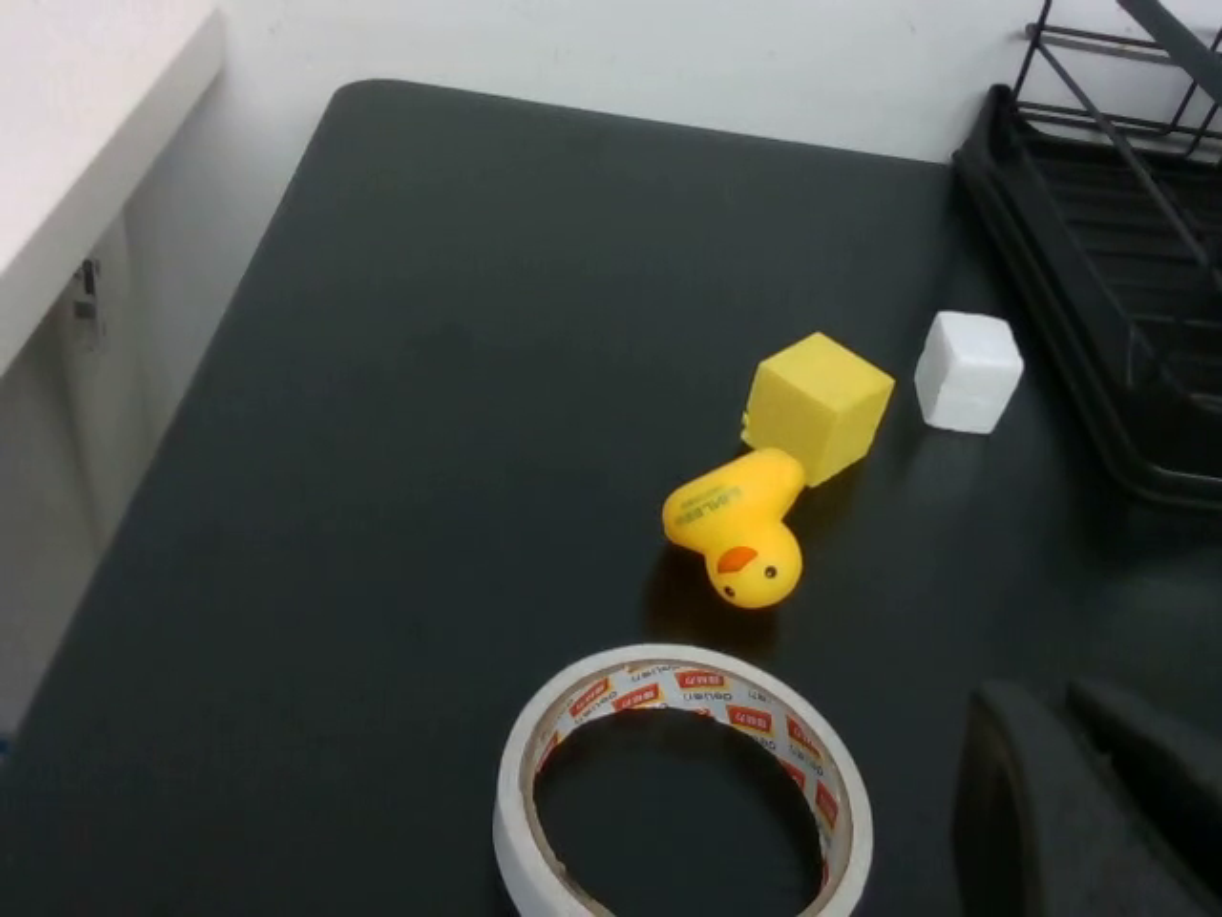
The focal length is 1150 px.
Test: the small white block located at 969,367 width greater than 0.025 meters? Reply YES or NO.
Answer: YES
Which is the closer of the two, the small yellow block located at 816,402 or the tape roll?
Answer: the tape roll
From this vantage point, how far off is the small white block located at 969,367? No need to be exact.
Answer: 0.45 meters
